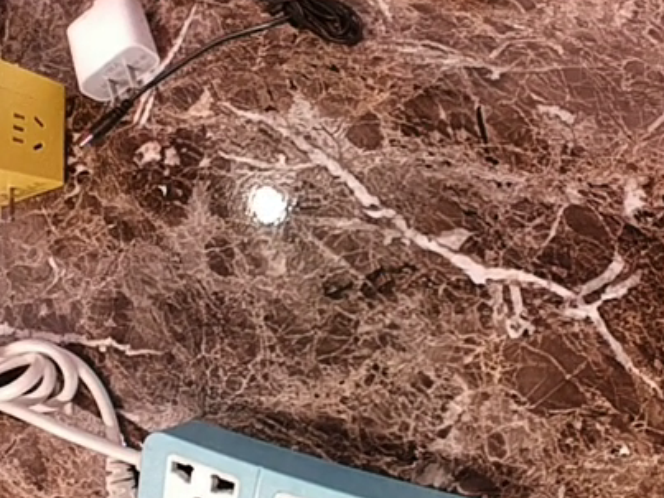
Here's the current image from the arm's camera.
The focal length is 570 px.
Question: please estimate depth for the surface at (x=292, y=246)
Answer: About 24.3 cm from the camera.

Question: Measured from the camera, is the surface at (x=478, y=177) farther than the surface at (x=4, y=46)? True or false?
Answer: False

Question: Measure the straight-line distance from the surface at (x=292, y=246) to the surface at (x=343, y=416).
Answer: About 7.5 cm apart.

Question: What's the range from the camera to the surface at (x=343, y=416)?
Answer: 22.7 cm.

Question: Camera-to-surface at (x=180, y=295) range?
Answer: Somewhere near 25.8 cm.

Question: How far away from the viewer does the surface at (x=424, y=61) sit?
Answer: It's 23.6 cm away.

